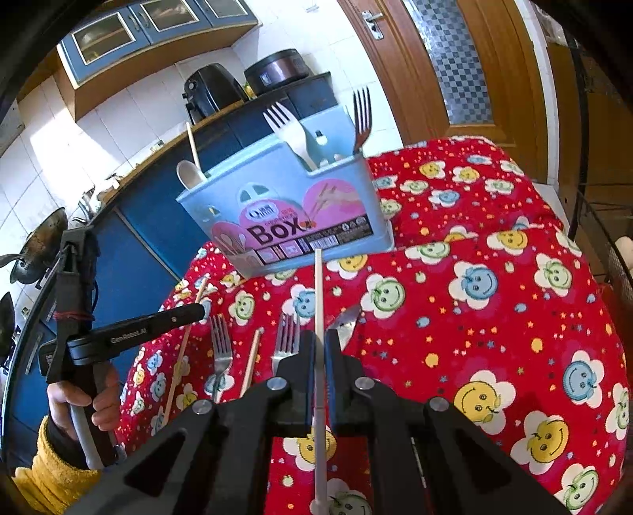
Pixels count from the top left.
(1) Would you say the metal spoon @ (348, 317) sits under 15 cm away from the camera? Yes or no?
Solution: No
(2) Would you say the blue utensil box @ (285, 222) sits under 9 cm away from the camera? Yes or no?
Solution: No
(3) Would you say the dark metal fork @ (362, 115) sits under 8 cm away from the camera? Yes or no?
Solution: No
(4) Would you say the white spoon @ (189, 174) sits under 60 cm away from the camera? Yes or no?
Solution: Yes
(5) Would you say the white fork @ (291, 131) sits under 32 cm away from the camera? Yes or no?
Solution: Yes
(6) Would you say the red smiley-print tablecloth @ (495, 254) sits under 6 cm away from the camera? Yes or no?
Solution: No
